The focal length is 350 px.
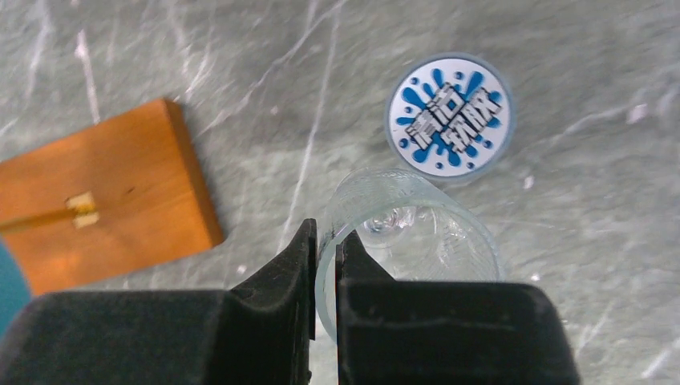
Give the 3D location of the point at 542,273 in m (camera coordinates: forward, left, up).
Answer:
(0.240, -0.136, -0.057)

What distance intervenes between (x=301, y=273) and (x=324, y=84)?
188 mm

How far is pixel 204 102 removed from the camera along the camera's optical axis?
10.72 inches

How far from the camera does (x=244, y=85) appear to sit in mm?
264

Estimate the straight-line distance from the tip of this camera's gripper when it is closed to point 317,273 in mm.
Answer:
28

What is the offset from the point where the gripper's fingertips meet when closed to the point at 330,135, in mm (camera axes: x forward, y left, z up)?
(107, 6, 60)

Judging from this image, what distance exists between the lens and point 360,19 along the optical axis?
0.793ft

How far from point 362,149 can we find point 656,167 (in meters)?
0.189

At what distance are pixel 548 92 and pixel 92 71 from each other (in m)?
0.352

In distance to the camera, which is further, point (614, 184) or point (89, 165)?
point (89, 165)

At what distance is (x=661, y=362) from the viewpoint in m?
0.232

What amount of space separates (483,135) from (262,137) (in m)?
0.160

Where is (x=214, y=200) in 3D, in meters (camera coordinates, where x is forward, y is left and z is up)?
(0.281, 0.107, -0.008)

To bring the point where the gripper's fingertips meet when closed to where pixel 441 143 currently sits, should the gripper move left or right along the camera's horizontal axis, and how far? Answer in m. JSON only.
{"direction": "right", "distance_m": 0.071}

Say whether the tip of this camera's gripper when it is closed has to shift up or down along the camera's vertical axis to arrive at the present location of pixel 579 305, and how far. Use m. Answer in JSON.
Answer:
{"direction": "down", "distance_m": 0.061}

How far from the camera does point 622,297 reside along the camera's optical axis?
232 mm

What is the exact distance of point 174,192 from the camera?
0.867 feet

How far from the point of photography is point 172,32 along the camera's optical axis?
27.0 centimetres

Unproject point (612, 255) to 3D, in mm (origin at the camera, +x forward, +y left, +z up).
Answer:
(230, -178, -43)

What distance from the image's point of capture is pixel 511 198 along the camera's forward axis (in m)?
0.238

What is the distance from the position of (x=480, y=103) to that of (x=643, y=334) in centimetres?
19.0

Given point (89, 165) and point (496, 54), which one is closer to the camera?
point (496, 54)

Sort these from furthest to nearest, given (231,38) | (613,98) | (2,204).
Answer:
(2,204) > (231,38) > (613,98)

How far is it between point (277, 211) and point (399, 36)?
15.6cm

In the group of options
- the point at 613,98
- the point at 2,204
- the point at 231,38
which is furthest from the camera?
the point at 2,204

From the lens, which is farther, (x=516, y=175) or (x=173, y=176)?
(x=173, y=176)

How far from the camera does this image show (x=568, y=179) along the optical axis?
22.9 centimetres
